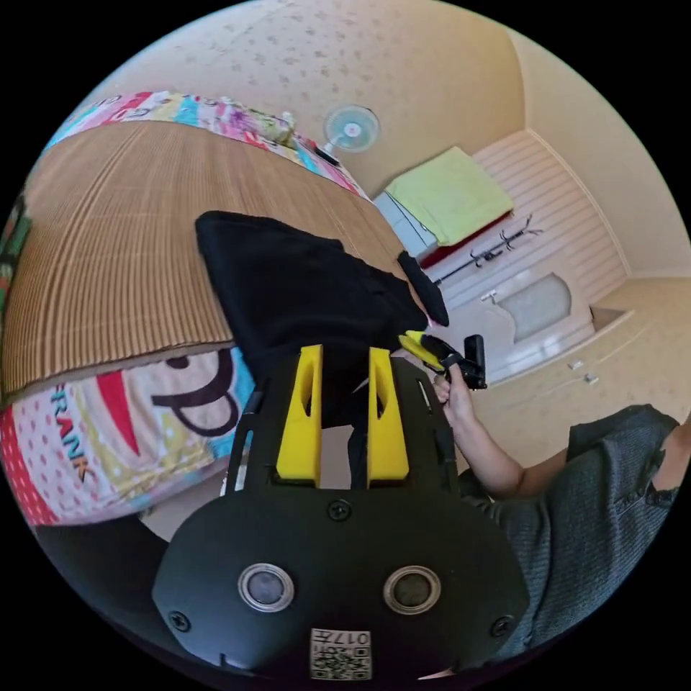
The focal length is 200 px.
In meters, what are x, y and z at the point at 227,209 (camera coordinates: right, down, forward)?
(-0.256, -0.305, 0.322)

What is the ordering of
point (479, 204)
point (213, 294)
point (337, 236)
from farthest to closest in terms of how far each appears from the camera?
point (479, 204) > point (337, 236) > point (213, 294)

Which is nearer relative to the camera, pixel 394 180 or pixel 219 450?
pixel 219 450

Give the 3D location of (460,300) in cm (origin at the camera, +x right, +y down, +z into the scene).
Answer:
(128.6, -59.9, 208.6)

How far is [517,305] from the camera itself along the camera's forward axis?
1.702m

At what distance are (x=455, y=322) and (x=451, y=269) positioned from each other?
2.001 ft

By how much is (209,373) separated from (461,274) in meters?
2.455

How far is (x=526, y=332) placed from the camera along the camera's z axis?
1696 millimetres

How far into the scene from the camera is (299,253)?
336mm

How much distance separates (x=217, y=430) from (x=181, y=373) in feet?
0.244

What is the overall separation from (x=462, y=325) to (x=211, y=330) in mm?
2463

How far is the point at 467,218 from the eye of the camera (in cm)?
155.9

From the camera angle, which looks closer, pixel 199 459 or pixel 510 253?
pixel 199 459

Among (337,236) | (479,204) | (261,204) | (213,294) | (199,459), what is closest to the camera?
(199,459)

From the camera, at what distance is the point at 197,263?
0.790 feet

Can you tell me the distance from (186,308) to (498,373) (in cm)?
265.1

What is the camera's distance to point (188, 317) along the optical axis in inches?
8.15

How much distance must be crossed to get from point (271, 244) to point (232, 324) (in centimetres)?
16.2

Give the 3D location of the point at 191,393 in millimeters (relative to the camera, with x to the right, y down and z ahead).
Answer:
(-170, 44, 182)

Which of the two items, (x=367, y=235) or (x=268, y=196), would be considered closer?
(x=268, y=196)

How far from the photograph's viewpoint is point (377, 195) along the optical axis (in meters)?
1.942

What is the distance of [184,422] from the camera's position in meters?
0.166

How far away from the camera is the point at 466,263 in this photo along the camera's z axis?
1.907m
